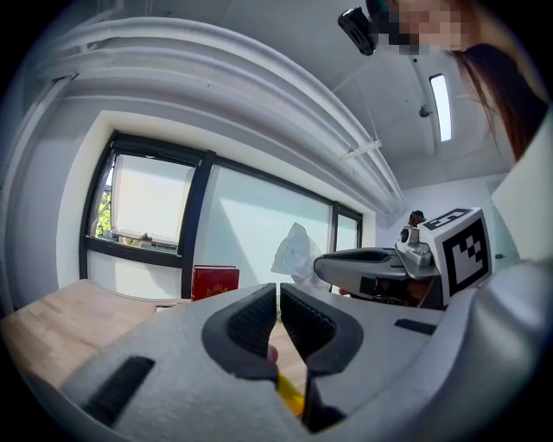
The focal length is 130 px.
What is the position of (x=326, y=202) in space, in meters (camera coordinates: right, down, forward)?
(0.670, -0.236, 1.680)

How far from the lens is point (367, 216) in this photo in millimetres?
2031

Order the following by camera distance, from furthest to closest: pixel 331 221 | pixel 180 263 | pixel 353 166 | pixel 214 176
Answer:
pixel 331 221, pixel 353 166, pixel 214 176, pixel 180 263

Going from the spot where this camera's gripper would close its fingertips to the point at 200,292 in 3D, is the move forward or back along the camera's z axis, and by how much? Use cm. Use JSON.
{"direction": "forward", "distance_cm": 28.1}

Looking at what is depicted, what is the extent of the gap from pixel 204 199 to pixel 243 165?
0.460 m

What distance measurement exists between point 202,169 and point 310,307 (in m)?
1.134

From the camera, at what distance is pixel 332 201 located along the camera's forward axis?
1743mm

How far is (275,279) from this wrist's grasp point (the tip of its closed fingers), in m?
1.278

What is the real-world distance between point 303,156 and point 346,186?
2.466 feet

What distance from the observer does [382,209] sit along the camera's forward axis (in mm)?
2257

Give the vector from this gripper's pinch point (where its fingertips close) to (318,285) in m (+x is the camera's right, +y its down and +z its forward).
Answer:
(0.048, 0.034, 0.048)

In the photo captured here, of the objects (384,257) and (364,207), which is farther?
(364,207)

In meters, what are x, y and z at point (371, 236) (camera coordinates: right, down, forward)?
(1.622, 0.291, 1.915)

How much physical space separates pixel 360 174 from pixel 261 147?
3.906 feet

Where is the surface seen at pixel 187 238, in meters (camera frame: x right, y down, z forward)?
(-0.641, 0.136, 0.826)

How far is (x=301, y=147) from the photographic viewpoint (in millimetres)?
1099

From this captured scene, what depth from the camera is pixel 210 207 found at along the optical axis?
1004 mm

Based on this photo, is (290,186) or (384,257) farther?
(290,186)

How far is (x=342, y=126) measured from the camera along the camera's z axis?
76.4 cm

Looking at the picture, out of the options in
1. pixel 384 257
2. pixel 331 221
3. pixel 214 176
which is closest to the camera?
pixel 384 257

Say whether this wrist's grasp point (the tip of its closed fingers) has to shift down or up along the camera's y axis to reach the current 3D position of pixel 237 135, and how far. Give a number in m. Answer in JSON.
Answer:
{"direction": "up", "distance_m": 0.656}

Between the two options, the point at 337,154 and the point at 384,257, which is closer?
the point at 384,257

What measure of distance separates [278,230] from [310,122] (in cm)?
98.6

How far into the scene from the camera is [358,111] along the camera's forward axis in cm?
150.1

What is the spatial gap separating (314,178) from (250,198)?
64.5 centimetres

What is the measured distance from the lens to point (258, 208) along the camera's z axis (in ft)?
4.009

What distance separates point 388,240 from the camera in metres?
2.360
